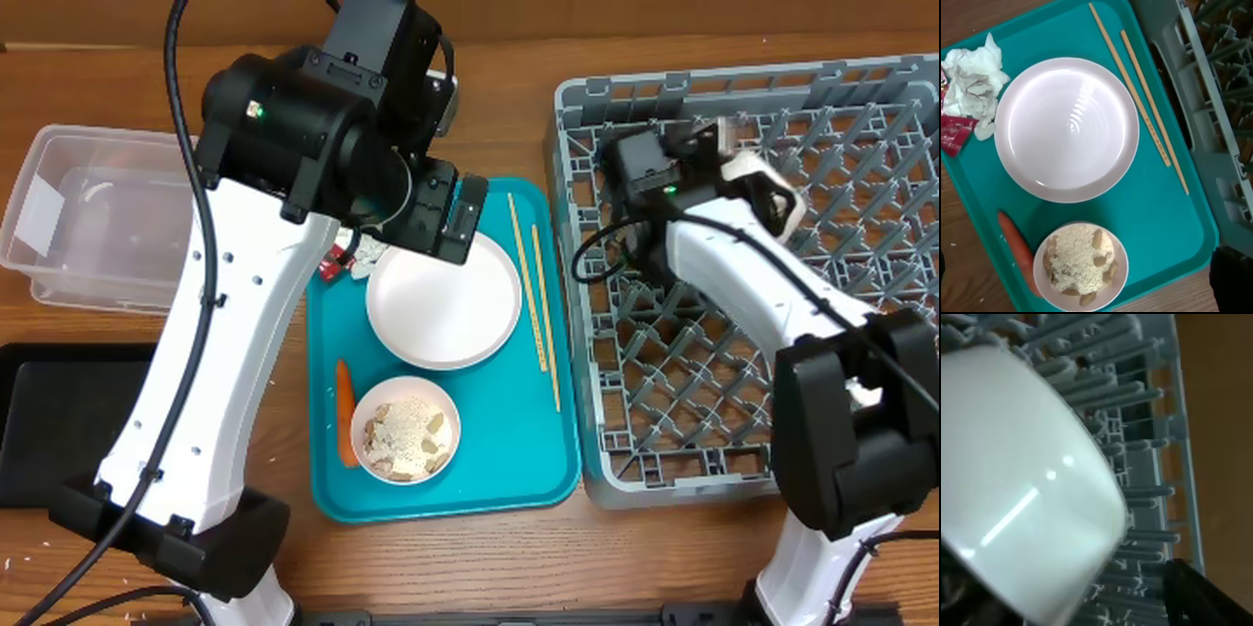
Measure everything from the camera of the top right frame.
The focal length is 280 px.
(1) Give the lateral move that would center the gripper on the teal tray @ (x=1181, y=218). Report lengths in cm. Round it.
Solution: 15 to the right
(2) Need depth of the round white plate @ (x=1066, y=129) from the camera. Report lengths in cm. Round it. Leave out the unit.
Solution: 38
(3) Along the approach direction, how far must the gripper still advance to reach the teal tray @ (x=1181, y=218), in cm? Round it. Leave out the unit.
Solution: 25
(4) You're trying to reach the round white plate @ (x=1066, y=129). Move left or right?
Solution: left
